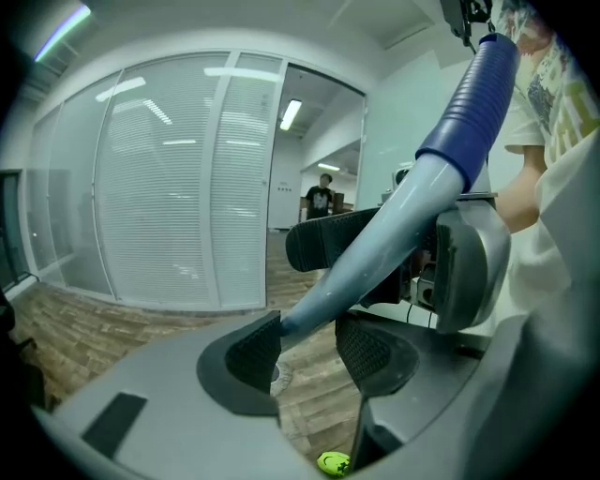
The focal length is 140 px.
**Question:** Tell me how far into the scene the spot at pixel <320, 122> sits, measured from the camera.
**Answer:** 301.0 cm

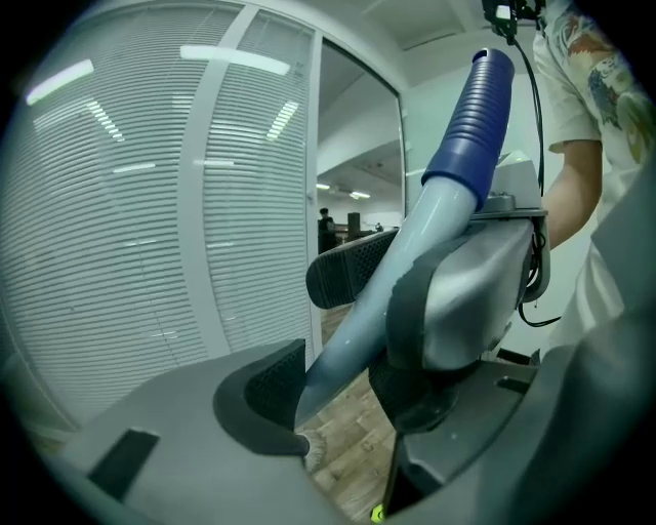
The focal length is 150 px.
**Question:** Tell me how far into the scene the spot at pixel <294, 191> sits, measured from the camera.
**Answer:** 58.6 cm

